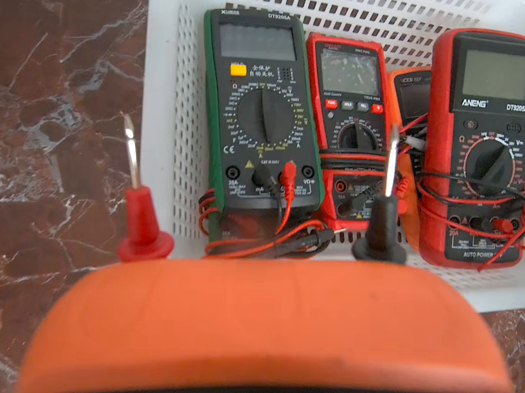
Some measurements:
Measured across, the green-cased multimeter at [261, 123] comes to 81 millimetres.
